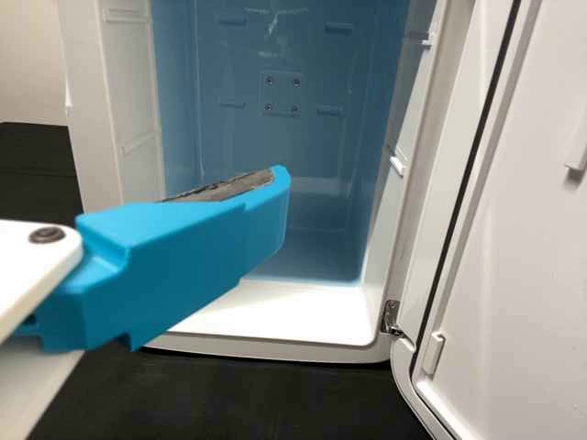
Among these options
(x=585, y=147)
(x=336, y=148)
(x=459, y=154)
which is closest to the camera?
(x=585, y=147)

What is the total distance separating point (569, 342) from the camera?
0.673ft

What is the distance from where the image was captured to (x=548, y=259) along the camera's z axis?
0.692ft

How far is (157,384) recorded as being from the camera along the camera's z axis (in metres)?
0.343

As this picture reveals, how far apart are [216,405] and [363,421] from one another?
0.119 meters

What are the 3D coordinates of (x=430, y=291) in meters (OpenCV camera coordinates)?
(0.102, 0.051, 0.290)

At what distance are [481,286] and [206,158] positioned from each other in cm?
35.2

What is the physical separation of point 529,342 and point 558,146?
0.356 feet

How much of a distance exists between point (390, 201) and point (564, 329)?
15.5 centimetres

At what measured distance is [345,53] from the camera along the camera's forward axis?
445mm

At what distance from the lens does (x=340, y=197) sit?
20.56 inches

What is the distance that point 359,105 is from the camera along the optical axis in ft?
1.543

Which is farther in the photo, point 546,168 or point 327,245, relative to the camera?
point 327,245

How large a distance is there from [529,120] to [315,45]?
11.30 inches

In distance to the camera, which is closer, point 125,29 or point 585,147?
point 585,147

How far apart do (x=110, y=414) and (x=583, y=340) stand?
0.323 meters

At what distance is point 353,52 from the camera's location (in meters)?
0.444

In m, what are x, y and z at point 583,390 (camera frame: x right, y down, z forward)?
(0.146, 0.084, 0.200)

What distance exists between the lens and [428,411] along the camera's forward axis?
30.5 centimetres

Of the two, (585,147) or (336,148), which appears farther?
(336,148)

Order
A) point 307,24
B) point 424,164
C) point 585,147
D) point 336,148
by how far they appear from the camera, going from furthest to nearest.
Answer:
point 336,148, point 307,24, point 424,164, point 585,147

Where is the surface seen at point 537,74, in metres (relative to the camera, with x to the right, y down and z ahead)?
(0.126, -0.075, 0.206)

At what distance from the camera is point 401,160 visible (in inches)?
12.06
